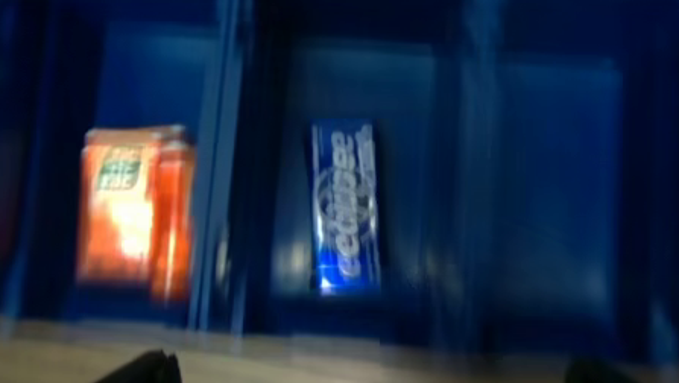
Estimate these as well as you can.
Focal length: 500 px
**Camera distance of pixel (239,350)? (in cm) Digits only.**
26.2

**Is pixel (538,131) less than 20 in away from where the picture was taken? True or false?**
True.

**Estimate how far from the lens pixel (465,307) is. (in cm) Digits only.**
19.7

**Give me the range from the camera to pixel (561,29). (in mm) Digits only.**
233

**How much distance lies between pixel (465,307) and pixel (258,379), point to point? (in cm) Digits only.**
12.3

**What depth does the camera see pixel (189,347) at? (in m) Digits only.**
0.264

